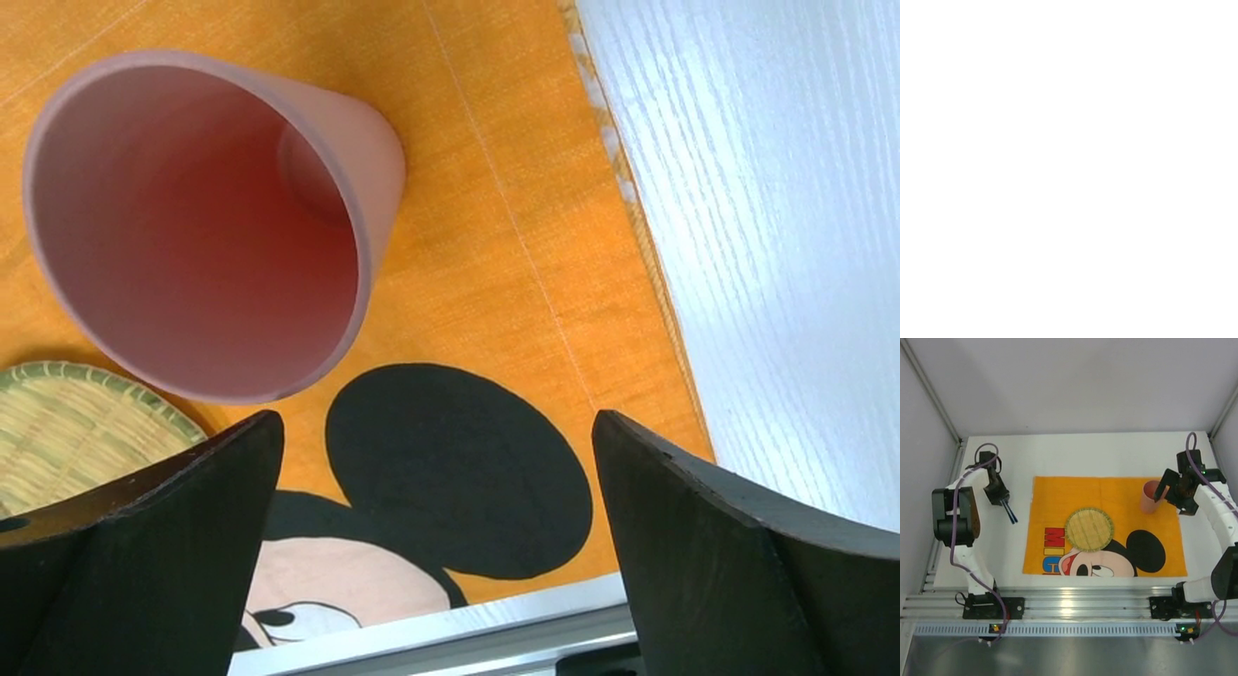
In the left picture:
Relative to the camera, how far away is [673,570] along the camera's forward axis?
9.7 cm

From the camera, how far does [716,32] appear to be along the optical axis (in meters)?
0.207

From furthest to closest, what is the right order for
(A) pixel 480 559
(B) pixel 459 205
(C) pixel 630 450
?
(A) pixel 480 559, (B) pixel 459 205, (C) pixel 630 450

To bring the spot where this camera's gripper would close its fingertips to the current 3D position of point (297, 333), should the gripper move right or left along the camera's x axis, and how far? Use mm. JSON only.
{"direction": "left", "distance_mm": 44}

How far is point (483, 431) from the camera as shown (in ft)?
0.975

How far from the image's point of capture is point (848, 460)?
28.0cm

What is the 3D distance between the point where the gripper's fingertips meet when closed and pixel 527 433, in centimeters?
15.4

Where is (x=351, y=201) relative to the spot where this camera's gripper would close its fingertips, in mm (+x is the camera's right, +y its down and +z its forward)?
(-18, -52, -24)

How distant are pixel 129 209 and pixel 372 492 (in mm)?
215

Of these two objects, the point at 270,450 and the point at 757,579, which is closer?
the point at 757,579

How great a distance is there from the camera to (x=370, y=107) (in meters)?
0.227

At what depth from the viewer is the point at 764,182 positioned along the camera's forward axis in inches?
8.97

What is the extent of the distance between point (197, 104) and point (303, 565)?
297mm

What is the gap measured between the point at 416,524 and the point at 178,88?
0.868 ft

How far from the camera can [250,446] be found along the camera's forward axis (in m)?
0.124

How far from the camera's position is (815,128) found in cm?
21.7

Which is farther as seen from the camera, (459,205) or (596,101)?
(459,205)

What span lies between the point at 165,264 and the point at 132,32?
0.444ft

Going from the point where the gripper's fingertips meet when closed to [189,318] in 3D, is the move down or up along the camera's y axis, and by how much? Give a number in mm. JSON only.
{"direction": "up", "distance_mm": 27}

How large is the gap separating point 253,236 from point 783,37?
0.214m

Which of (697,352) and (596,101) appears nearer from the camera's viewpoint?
(596,101)

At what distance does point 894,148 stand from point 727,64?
0.249 feet

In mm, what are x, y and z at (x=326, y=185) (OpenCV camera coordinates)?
(-56, -71, 249)

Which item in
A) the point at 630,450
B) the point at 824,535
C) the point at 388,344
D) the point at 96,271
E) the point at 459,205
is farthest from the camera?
the point at 388,344

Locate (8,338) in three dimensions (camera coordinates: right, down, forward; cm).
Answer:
(-25.2, -0.2, 31.1)

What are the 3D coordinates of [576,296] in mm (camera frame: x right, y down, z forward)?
(59, -22, 258)

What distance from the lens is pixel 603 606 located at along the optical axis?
351 millimetres
